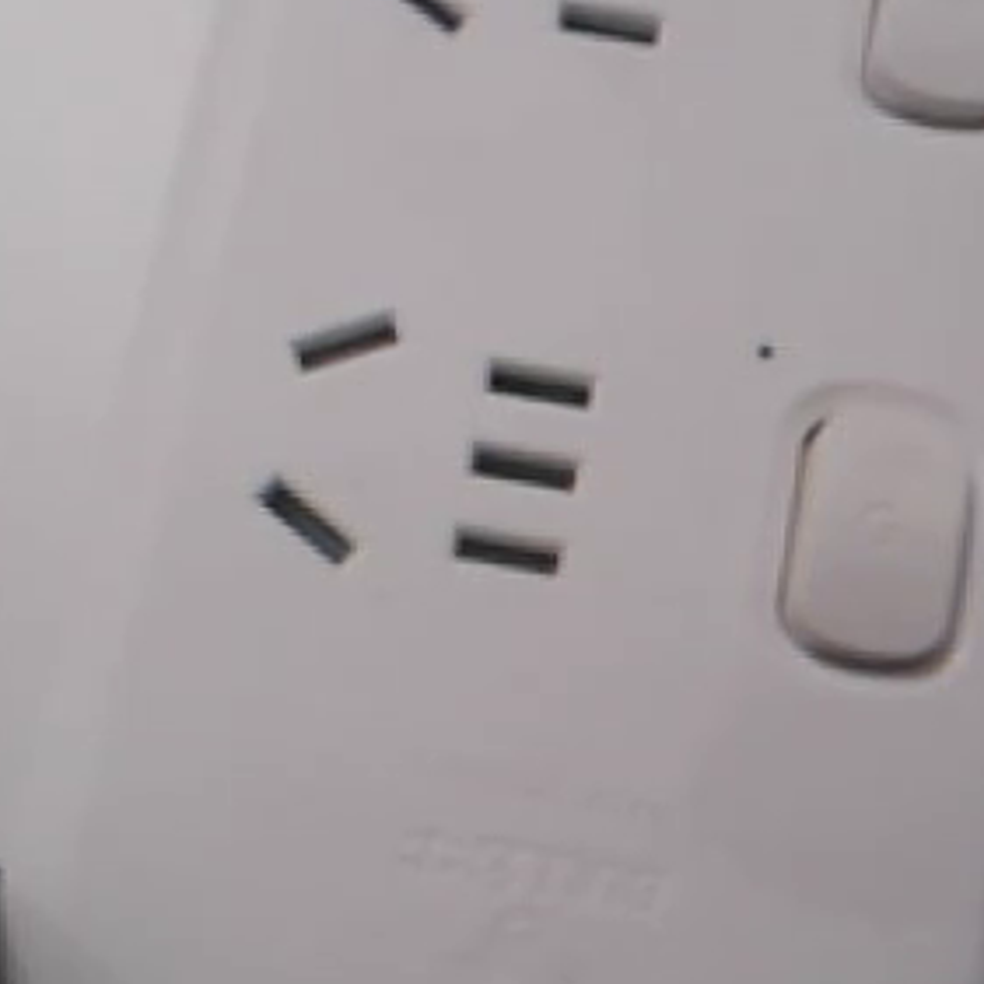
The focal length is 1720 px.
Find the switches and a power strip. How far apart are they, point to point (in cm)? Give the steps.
Switches: pixel (880, 527), depth ≈ 11.6 cm
Power strip: pixel (583, 705), depth ≈ 11.2 cm
Gap across the image ≈ 2.3 cm
Depth gap = 11.6 - 11.2 = 0.4 cm
Distance = √(gap across the image² + depth gap²) = √(2.3² + 0.4²) = 2.3 cm
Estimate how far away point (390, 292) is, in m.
0.119
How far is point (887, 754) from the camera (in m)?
0.112
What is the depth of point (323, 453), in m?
0.115
